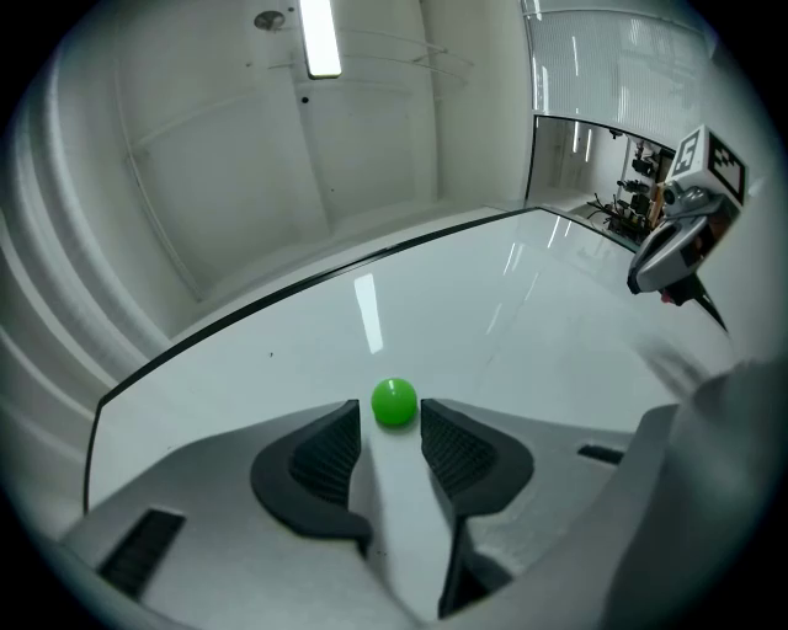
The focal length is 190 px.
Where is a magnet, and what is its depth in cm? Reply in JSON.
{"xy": [395, 402], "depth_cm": 11.2}
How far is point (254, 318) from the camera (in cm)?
20.4
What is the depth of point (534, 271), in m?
0.230
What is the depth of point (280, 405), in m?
0.126
